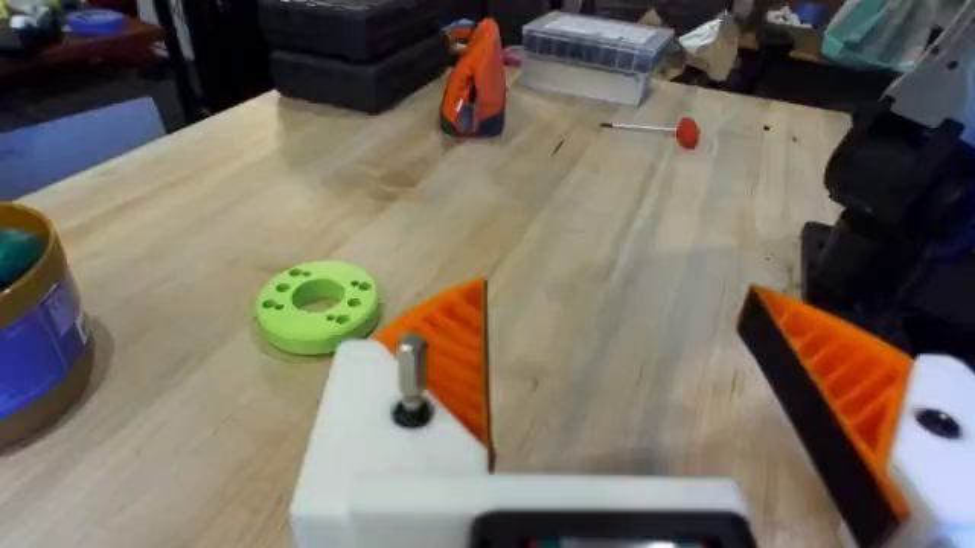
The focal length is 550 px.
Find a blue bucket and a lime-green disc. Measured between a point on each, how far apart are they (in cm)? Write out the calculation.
Blue bucket: at (31, 343), depth ≈ 29.7 cm
Lime-green disc: at (317, 306), depth ≈ 42.2 cm
Difference in the image plane ≈ 11.7 cm
Depth difference = 42.2 − 29.7 = 12.5 cm
Total distance = √(difference in the image plane² + depth difference²) = √(11.7² + 12.5²) = 17.1 cm
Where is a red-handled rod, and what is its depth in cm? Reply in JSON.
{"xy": [680, 131], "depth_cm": 70.4}
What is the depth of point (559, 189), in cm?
59.5
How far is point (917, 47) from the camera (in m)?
1.437
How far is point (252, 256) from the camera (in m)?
0.474
